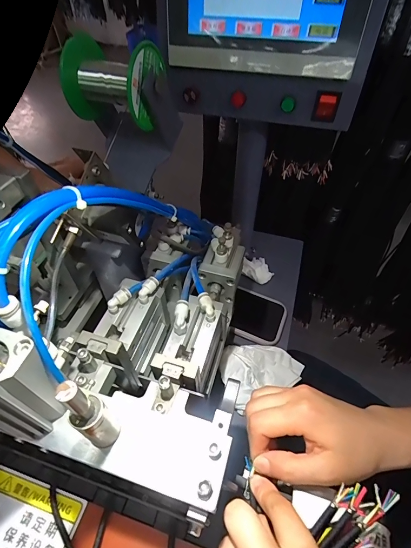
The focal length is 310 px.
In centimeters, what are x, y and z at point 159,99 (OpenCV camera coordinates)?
(-4.4, -16.7, 29.9)

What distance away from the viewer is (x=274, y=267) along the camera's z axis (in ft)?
1.80

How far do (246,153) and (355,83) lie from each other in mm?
156

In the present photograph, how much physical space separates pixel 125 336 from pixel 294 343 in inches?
32.12

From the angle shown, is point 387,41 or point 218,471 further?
point 387,41

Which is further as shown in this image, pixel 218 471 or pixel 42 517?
pixel 42 517

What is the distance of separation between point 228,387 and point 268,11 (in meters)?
0.41

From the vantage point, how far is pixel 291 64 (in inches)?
13.52

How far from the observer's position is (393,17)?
0.44 m

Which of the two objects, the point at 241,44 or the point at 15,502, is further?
the point at 241,44

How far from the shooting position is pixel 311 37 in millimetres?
309

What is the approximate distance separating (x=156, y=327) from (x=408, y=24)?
0.53 m

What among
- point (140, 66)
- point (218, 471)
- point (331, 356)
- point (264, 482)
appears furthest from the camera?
point (331, 356)

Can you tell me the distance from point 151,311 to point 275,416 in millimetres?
156

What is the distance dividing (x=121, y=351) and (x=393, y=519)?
1.052 feet

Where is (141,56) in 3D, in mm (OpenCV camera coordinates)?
(-54, -183, 264)

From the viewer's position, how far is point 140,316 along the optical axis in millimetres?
316

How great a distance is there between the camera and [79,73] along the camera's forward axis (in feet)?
0.95

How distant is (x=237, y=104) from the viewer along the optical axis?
14.65 inches

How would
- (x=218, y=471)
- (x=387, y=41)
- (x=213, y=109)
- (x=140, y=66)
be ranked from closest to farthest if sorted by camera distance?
(x=218, y=471) → (x=140, y=66) → (x=213, y=109) → (x=387, y=41)

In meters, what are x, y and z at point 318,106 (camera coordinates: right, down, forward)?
(0.125, -0.186, 0.346)

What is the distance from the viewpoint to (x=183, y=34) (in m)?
0.34

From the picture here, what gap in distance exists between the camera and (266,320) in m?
0.66
